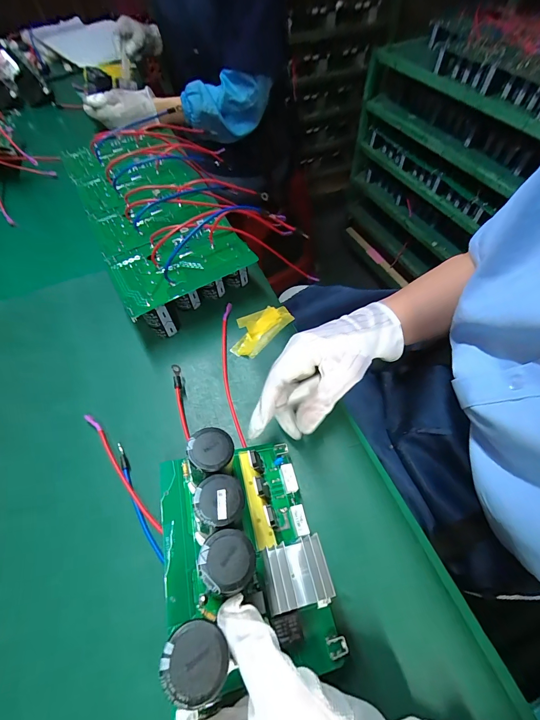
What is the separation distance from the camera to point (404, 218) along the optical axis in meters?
1.06

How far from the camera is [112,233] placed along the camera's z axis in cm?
42.7

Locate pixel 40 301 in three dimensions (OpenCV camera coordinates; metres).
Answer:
(-0.299, -0.076, 0.428)

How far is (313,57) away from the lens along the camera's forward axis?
3.930ft

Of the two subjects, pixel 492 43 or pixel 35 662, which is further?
pixel 492 43

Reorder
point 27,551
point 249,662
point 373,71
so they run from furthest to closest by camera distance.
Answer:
point 373,71, point 27,551, point 249,662

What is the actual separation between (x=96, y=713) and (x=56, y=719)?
2.6 centimetres

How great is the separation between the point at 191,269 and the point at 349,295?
268 millimetres

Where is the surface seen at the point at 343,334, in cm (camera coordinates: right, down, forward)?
(6.5, -2.3, 29.5)

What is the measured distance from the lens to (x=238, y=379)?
1.190 feet

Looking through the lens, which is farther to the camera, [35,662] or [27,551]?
[27,551]

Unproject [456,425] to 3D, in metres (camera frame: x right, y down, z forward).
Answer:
(0.202, 0.071, 0.356)

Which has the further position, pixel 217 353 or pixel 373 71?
pixel 373 71

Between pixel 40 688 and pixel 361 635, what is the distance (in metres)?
0.23

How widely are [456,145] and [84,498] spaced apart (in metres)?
1.11

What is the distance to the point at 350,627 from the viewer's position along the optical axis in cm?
23.6

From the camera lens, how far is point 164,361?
15.05 inches

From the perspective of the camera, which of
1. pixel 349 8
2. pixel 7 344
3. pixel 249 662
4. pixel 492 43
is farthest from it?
pixel 349 8

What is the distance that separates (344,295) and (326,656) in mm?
444

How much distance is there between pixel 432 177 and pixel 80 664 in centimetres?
120.5

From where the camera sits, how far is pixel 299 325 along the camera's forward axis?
0.46 m

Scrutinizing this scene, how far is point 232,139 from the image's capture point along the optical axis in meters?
0.74

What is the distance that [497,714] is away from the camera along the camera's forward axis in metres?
0.21
